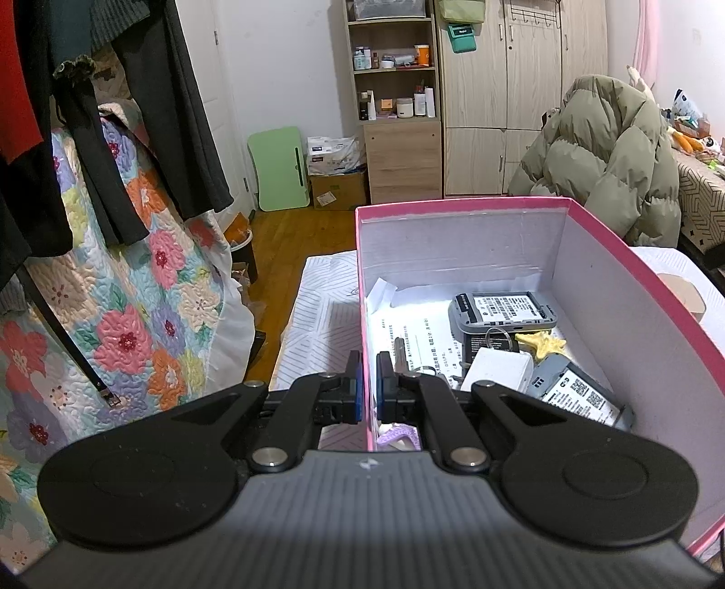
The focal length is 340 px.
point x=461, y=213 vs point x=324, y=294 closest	point x=461, y=213
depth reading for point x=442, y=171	190 centimetres
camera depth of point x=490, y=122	168 centimetres
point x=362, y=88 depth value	176 centimetres
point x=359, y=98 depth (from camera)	177 centimetres
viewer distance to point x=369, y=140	181 centimetres
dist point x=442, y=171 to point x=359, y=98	66 centimetres
